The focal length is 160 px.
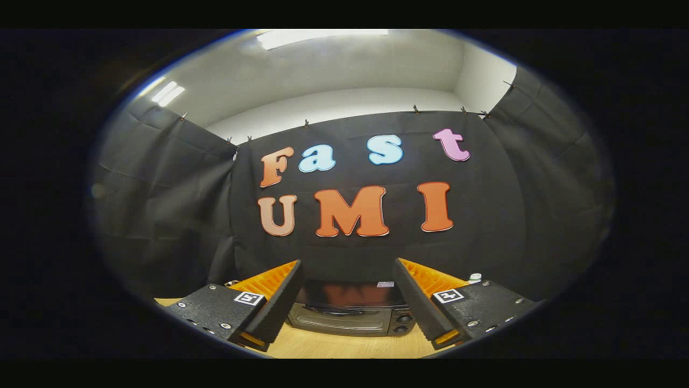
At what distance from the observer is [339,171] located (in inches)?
32.82

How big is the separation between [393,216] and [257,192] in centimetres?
85.8

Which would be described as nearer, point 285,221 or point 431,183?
point 431,183

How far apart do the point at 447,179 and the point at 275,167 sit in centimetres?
103.5

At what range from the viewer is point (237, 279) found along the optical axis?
96.2cm

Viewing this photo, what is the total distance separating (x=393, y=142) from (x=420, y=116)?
320 millimetres

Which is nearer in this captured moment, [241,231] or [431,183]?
[431,183]

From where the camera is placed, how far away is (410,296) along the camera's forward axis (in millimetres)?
97

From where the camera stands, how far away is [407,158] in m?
0.70

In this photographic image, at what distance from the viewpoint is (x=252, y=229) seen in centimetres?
98.9

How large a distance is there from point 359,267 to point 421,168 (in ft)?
1.99

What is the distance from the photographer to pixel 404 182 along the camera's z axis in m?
0.71

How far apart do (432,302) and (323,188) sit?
2.712 feet

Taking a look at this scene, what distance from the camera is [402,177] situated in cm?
71.4

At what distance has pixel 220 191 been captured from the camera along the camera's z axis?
36.72 inches

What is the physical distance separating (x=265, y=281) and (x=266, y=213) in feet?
3.09

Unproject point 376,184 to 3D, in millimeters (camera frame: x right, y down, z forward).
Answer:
(250, -183, 764)

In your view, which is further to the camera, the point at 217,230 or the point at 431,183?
the point at 217,230

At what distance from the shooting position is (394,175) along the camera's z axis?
2.392ft

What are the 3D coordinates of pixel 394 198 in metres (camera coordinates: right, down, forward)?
(0.334, -0.111, 0.730)

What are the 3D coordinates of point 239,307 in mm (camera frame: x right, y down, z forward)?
(-47, 47, 66)
